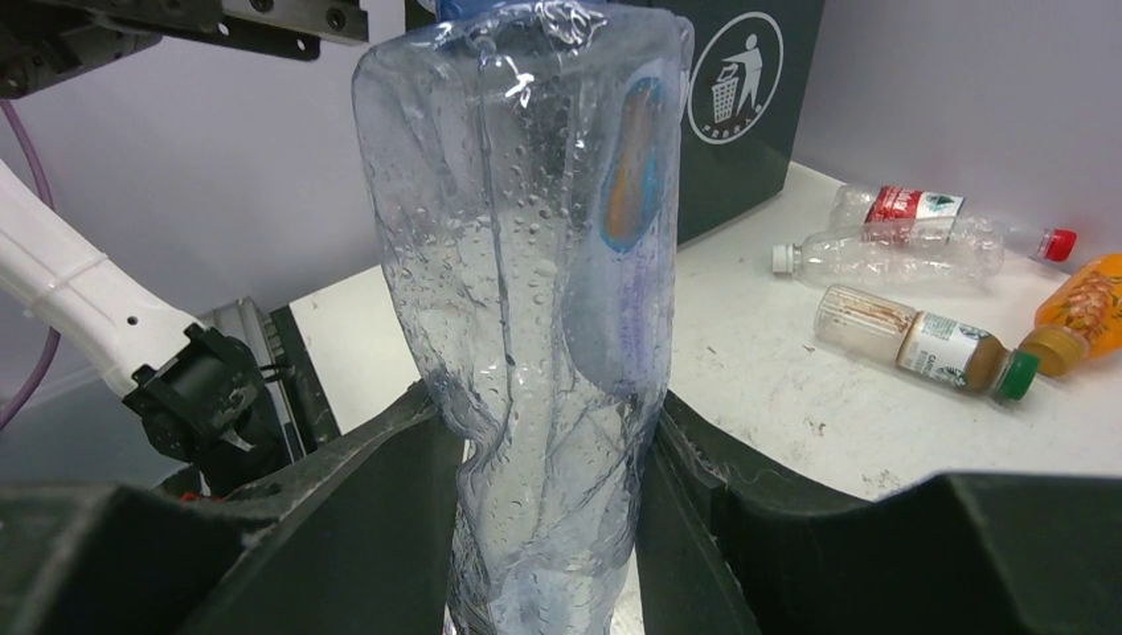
### How wide is the bottle @ (937, 347) where the fingers would close on it (inches)? Just the number.
2.1

### Work out how far the bottle @ (937, 347) is from the cap @ (1022, 364). In inches, please. Just the number.
2.3

### What's the z-distance of the bottle @ (937, 347) from the camera (inches)? Just the number.
18.9

### Estimate the distance from the camera to the cap @ (1022, 364). In inches, please. Just the number.
17.8

